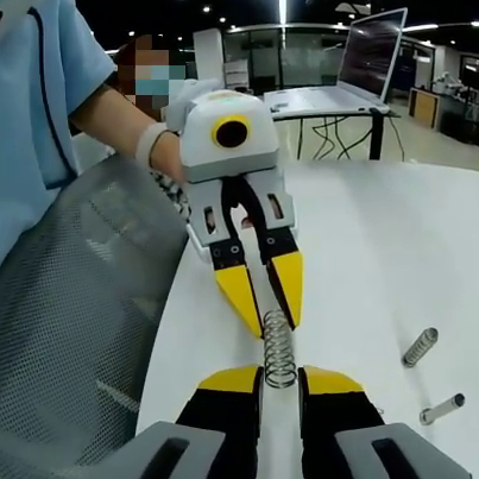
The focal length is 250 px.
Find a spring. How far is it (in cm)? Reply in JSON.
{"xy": [277, 331], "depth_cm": 14.3}
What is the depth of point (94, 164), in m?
0.256
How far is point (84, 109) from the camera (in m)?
0.213
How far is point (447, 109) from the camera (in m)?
3.050
